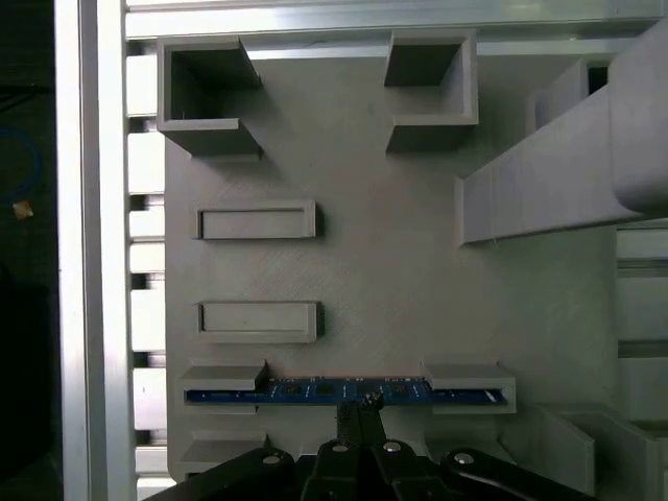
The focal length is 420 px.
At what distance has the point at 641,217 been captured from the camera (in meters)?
0.081

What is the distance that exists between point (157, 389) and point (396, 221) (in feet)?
0.476

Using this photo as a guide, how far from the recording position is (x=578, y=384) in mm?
195

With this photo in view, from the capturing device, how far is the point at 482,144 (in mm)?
197

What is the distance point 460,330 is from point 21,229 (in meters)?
1.214

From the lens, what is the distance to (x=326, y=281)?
198 mm

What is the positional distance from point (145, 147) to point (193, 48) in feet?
0.214

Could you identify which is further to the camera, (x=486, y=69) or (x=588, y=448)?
(x=486, y=69)

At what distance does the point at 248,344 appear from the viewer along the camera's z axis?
0.652 feet

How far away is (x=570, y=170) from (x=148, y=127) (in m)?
0.193

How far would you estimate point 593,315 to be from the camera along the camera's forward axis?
0.642ft

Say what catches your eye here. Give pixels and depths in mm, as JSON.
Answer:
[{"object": "grey fixture plate", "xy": [397, 283], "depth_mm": 198}]

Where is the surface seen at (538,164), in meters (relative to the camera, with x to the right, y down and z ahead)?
(0.059, -0.027, 0.119)

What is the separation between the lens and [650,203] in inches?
2.62

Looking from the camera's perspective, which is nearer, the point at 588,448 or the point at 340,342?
the point at 588,448

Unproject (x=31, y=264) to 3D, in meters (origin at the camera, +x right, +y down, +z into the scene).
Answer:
(-0.769, 0.022, 1.045)

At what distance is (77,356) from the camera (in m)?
0.208

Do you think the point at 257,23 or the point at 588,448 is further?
the point at 257,23
